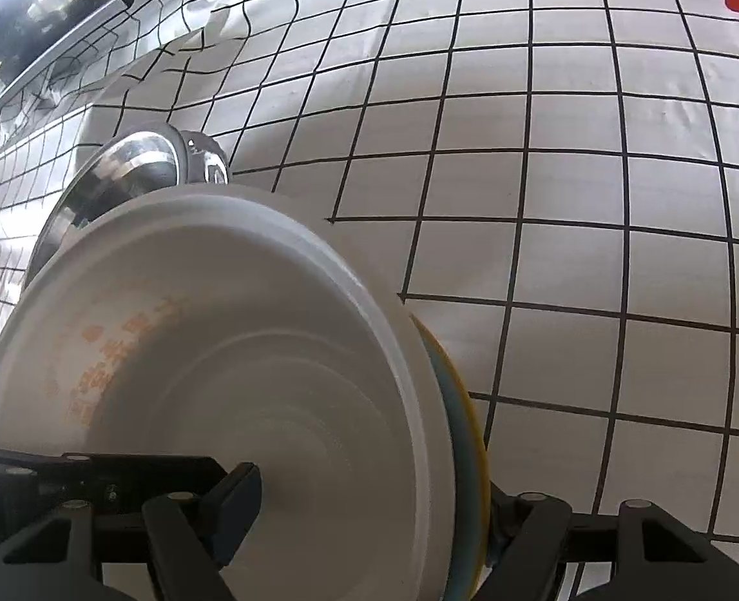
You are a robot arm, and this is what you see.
Subtracting the depth of the spot at pixel column 578, row 271 from that of the spot at pixel column 101, row 18 gives 0.145 m.
The spot at pixel column 14, row 9 sits 0.315 m from the camera.
From where the picture was taken, the spot at pixel column 32, row 203 is about 0.381 m away.
A straight line from the spot at pixel column 32, row 203 to the spot at pixel column 286, row 346 would be 0.421 m long.
The direct distance between the spot at pixel column 649, row 355 and the spot at pixel column 101, row 18 works out to 0.480 m.
Between the spot at pixel column 286, row 346 and the spot at pixel column 678, row 313, the one that comes first in depth is the spot at pixel column 286, row 346.
The camera sees the spot at pixel column 649, row 355 at a depth of 0.157 m.
Going straight from the spot at pixel column 578, row 271 to the spot at pixel column 14, row 9 covers 0.557 m.
